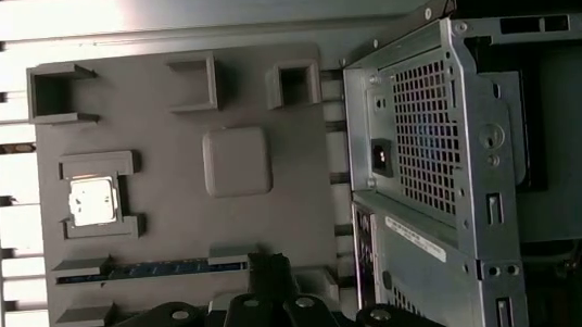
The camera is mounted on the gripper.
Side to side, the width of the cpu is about 3.4 centimeters.
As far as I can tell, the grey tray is 32.4 centimeters from the camera.
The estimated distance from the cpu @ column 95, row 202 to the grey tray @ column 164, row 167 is 5.5 centimeters.
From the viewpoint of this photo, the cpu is 30.9 centimeters away.
